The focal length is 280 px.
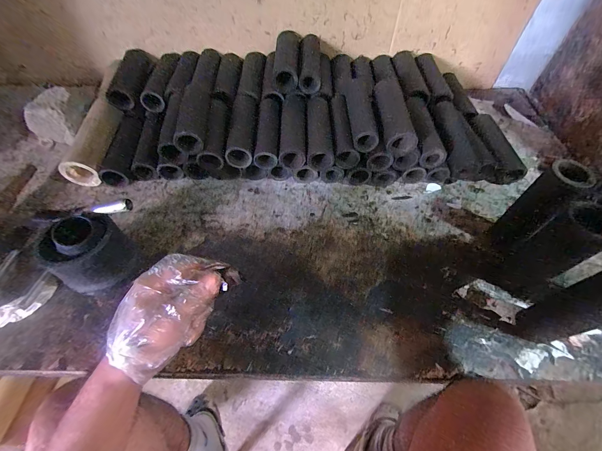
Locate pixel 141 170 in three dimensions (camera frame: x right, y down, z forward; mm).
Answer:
(-350, -120, 621)

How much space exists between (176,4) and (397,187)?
2.239ft

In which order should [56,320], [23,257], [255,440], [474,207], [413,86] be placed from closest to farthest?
[56,320] → [23,257] → [474,207] → [413,86] → [255,440]

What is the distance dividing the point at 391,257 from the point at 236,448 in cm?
70.4

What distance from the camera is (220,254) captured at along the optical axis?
519 millimetres

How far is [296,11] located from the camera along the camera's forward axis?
67.3cm

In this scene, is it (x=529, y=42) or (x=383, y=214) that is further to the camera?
(x=529, y=42)

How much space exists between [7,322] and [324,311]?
484 mm

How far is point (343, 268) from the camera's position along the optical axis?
51.1 cm

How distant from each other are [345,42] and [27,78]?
2.431ft

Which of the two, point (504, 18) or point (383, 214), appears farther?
point (504, 18)

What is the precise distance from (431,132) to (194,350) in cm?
60.1

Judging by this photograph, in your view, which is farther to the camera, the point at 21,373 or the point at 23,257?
the point at 23,257

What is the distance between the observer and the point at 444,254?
53.0 centimetres

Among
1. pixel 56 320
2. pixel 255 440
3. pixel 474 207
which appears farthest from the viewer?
pixel 255 440

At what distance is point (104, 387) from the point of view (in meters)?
0.27

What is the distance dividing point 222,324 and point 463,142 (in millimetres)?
606

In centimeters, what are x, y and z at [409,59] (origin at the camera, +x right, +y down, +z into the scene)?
(27.7, -42.4, 72.3)

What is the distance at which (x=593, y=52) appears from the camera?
0.62 meters

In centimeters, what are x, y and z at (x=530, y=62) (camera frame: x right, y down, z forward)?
(61.3, -43.5, 75.6)

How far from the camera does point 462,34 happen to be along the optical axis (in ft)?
2.33

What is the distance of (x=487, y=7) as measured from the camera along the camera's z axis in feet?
2.20

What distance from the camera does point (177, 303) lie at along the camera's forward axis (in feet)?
0.90
